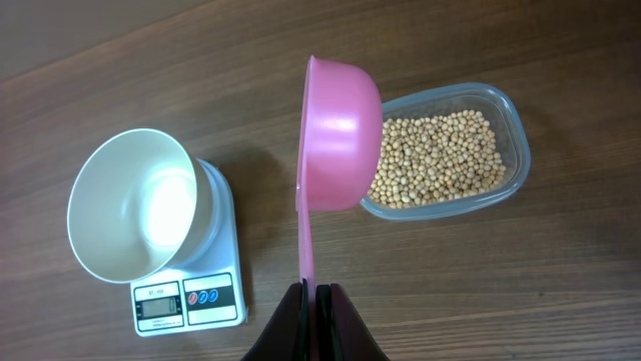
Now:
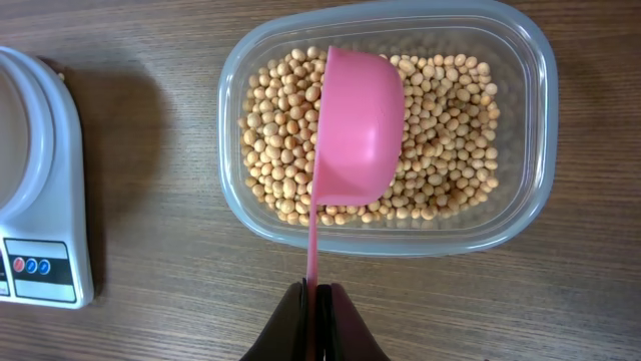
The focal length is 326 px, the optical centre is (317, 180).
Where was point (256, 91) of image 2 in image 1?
hidden
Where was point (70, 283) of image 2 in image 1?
[233, 303]
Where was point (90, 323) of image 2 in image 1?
[242, 339]
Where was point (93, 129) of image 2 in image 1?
[238, 198]
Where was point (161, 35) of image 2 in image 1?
[280, 134]
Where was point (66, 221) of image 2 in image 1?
[231, 257]
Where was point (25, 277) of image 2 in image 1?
[197, 307]
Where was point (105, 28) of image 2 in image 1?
[243, 137]
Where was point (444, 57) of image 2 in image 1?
[456, 113]
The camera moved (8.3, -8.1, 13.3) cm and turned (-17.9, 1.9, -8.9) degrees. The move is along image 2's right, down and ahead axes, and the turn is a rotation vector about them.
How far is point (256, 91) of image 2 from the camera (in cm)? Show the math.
Match in image 1: hidden, so can't triangulate
Estimated depth: about 17.3 cm
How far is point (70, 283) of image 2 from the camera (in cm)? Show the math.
Match in image 1: (233, 303)
Lens distortion: small
Without the rotation = (233, 303) rotated by (17.9, -1.9, 8.9) degrees = (217, 183)
Shift in x = 217 - 70 = 147 px
Pixels from centre = 217 - 317 = -100 px
Depth = (focal length * move right - pixels from centre * move ahead) / shift = (326 * 8.3 - (-100) * 13.3) / 147 = (2705.8 - (-1330)) / 147 = 4035.8 / 147 = 27.5 cm
